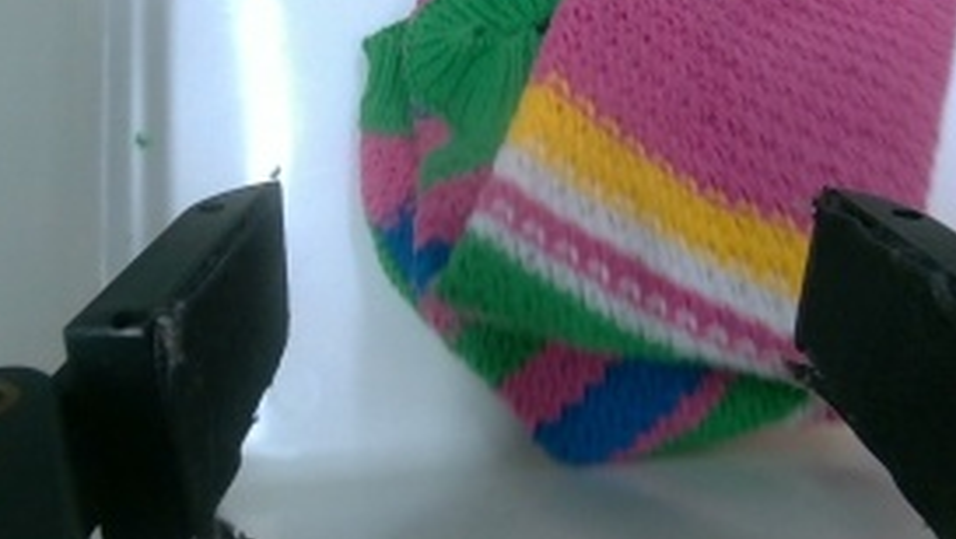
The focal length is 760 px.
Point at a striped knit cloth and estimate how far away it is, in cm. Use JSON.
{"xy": [702, 78], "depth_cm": 17.5}
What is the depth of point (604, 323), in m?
0.165
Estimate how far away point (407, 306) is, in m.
0.188
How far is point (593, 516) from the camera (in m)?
0.179
